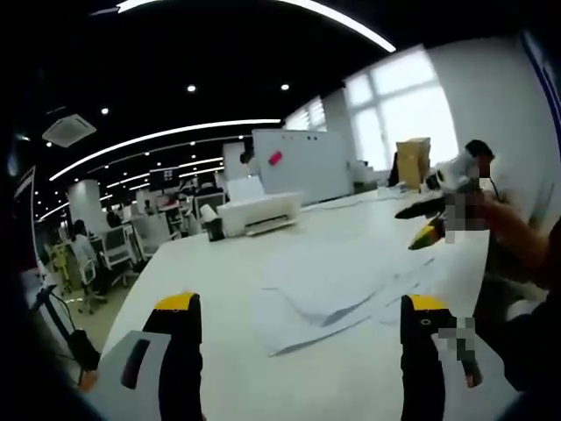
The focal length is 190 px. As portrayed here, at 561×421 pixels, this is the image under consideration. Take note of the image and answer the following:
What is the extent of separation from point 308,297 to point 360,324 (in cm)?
11.9

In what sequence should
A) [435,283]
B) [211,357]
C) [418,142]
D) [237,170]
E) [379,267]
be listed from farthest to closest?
[237,170]
[418,142]
[379,267]
[435,283]
[211,357]

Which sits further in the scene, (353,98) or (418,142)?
(353,98)

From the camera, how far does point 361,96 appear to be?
2471 mm

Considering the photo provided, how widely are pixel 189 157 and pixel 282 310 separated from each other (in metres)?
5.79

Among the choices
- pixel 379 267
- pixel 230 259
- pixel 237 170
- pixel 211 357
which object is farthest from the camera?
pixel 237 170

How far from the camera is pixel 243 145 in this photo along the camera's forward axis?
16.152ft

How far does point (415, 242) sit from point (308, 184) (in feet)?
3.99

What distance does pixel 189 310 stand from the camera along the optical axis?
3.14 inches

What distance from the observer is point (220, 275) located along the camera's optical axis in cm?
44.1

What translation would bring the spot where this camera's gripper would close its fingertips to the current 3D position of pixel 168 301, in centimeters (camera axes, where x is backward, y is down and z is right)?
(4.2, 0.3, -7.4)

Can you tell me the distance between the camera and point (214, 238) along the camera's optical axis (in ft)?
2.62

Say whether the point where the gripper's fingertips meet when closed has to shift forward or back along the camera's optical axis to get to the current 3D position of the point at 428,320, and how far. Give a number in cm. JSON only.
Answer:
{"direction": "back", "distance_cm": 6.2}

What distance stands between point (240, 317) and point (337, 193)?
141.9 cm

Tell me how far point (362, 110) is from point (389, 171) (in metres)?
1.10

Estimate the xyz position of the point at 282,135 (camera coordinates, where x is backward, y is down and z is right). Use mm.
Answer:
(-1277, -559, -104)

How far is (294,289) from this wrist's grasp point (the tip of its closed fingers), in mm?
245

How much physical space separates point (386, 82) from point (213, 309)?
121.87 inches

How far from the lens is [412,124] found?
1.94 m

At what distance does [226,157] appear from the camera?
15.485 ft

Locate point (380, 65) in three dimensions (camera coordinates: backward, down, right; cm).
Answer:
(-193.9, -222.8, 127.8)

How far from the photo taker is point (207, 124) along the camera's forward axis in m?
3.35

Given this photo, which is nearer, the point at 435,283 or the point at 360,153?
the point at 435,283

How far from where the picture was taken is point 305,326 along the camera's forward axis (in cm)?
23.8

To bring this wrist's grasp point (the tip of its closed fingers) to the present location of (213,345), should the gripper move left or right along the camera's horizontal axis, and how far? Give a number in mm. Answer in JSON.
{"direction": "left", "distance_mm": 122}

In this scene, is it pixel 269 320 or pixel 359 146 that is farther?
pixel 359 146

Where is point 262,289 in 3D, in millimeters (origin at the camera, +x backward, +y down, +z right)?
(-360, 164, -72)
